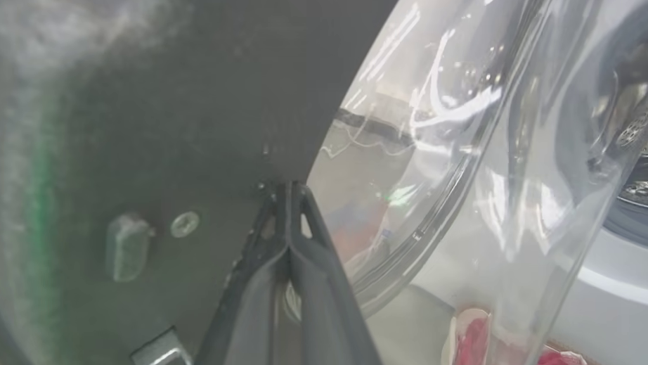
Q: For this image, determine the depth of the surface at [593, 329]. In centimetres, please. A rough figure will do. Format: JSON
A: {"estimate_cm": 54}
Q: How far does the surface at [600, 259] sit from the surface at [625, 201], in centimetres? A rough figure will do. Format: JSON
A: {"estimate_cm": 9}
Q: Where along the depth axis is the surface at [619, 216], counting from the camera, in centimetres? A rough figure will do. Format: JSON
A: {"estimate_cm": 46}
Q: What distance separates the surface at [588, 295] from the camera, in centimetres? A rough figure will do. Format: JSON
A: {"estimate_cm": 51}
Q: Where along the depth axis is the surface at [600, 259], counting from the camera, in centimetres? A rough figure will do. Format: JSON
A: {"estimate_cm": 50}
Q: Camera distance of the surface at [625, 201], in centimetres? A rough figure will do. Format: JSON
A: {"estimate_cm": 47}
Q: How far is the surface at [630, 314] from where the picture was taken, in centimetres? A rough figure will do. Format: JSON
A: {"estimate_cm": 50}
